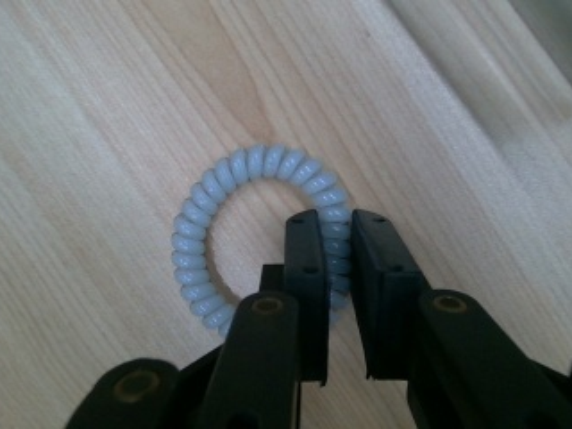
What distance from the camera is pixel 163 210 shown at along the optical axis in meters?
0.112

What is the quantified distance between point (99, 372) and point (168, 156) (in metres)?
0.067

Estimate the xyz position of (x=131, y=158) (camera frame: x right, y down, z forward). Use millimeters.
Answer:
(-44, -16, 112)

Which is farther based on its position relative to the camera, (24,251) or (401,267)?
(24,251)

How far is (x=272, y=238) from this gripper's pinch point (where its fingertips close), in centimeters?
1.7

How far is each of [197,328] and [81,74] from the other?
0.259 feet

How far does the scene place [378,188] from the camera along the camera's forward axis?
108 mm

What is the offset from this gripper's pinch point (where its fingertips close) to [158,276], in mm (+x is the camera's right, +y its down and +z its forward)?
(-50, 11, 1)

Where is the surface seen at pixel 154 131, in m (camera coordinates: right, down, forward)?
(-0.037, -0.023, 0.111)

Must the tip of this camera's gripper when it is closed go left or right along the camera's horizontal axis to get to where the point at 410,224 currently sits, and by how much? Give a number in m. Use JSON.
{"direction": "right", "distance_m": 0.022}

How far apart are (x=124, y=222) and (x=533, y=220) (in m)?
0.116

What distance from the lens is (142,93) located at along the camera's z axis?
11.0cm

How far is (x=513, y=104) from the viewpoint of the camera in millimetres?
104

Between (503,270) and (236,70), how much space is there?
9.4 cm

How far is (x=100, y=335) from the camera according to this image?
0.115 metres

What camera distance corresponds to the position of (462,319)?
62 millimetres

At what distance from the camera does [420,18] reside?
4.10 inches

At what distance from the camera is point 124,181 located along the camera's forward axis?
0.368 feet

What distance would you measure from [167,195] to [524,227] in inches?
3.99

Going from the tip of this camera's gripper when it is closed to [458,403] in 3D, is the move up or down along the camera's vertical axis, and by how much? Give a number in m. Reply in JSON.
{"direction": "down", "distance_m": 0.019}

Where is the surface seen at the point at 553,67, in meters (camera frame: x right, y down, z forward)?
(0.073, -0.041, 0.103)

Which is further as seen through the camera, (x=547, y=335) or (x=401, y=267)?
(x=547, y=335)

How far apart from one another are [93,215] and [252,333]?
0.246 feet

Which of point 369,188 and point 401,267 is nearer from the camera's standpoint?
point 401,267

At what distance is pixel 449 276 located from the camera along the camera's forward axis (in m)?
0.108
